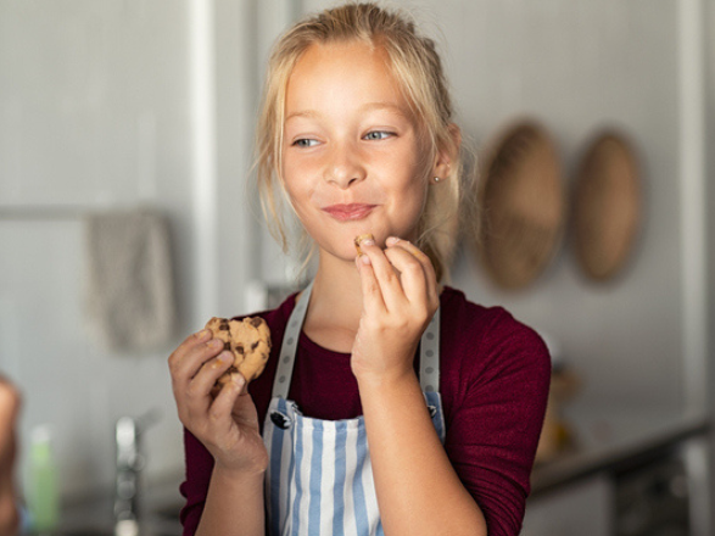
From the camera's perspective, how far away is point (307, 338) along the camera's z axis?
74 cm

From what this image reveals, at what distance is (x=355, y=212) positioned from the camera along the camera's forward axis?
65 centimetres

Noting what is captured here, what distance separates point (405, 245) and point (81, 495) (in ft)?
4.85

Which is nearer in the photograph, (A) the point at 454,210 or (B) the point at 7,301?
(A) the point at 454,210

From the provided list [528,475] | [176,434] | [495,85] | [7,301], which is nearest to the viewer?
[528,475]

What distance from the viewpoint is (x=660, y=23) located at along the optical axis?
12.5 feet

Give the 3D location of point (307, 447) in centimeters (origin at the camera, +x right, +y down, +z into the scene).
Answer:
(-4, 13, 72)

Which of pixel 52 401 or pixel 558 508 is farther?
pixel 558 508

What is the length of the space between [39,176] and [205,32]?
0.51 m

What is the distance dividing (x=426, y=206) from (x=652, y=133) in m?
3.26

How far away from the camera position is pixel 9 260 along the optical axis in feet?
5.88

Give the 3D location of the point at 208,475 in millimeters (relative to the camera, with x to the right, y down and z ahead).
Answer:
(-106, 148, 694)

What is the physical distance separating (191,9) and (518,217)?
1.31 metres

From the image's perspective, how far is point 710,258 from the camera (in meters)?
4.06

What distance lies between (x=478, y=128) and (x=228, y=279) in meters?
1.02

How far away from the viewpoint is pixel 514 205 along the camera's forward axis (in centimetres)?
300

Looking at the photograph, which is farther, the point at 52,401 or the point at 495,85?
the point at 495,85

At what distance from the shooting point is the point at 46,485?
5.85 ft

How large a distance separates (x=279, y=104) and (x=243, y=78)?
60.0 inches

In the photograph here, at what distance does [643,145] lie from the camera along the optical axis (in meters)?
3.75

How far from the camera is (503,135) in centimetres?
287

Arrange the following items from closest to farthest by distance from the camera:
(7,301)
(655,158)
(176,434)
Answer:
(7,301), (176,434), (655,158)

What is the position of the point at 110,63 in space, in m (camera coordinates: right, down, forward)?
(-0.49, -0.41, 1.95)
